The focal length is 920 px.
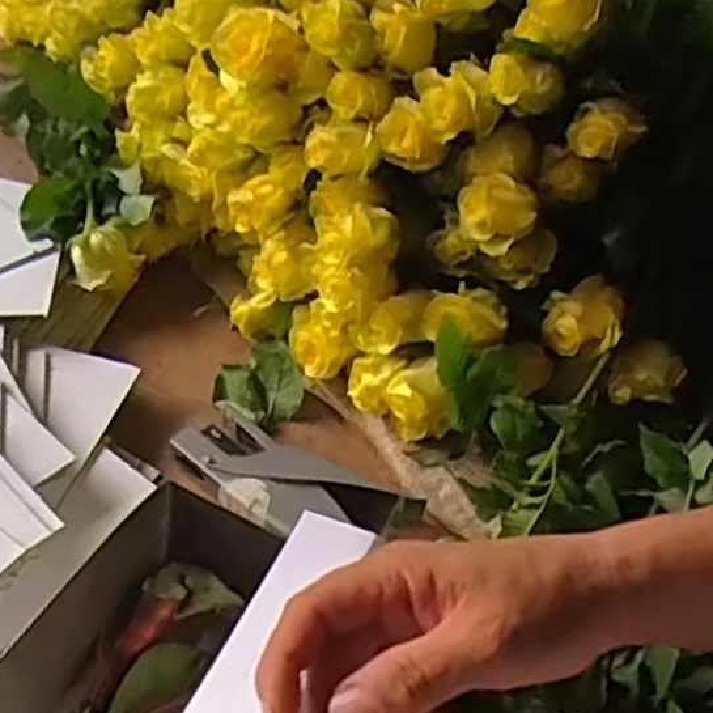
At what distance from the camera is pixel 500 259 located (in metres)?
0.568

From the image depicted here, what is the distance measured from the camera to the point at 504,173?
53.9 cm

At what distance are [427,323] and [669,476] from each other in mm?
165

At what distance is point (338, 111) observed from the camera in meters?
0.572

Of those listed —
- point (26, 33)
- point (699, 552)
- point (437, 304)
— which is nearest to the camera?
point (699, 552)

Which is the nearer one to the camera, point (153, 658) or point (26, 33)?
point (153, 658)

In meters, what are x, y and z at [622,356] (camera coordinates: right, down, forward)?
(0.168, 0.000, 0.578)

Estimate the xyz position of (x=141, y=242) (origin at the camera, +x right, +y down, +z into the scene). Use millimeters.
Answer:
(-157, -83, 672)

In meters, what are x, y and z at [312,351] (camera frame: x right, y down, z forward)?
(-0.030, -0.003, 0.608)

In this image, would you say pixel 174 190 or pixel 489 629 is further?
pixel 174 190

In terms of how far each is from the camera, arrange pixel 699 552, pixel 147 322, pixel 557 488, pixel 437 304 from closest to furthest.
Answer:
pixel 699 552 → pixel 557 488 → pixel 437 304 → pixel 147 322

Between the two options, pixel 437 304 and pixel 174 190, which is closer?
pixel 437 304

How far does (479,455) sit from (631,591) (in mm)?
287

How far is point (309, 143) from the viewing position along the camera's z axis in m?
0.569

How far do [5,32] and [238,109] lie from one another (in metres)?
0.428

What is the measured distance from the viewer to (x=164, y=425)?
0.593 metres

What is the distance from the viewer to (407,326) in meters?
0.562

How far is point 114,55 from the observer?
71.5cm

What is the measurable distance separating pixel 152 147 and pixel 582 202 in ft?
1.055

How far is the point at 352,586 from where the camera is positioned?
0.954 feet

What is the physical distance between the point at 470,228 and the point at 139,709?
324mm

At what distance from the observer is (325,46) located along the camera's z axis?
1.830 feet

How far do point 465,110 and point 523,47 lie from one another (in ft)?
0.155
